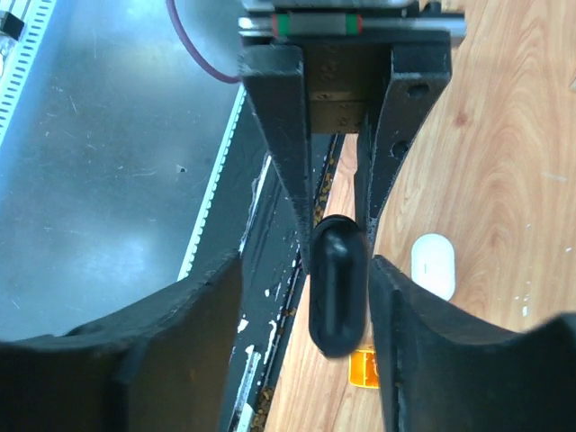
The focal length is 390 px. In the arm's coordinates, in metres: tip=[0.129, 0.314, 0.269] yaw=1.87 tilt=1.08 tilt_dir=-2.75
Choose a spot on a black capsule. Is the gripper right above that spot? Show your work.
Black capsule: pixel (340, 254)
Where the gripper would land: (318, 265)
Error right in the picture ≈ 0.012 m
Error up in the picture ≈ 0.004 m
Picture right, in the arm's axes = (cos(yaw), sin(yaw)) = (cos(1.87), sin(1.87)) = (-0.295, 0.956)
Picture up, in the arm's axes = (-sin(yaw), cos(yaw)) = (-0.956, -0.295)
Move = error right * picture right + error up * picture up = 0.012 * (-0.295, 0.956) + 0.004 * (-0.956, -0.295) = (-0.007, 0.010) m
New position = tip + move = (0.129, 0.314) + (-0.007, 0.010) = (0.122, 0.324) m
Distance to move = sqrt((-0.007)^2 + 0.010^2) = 0.012 m
Lined up (within 0.02 m)? 0.012 < 0.02, so yes
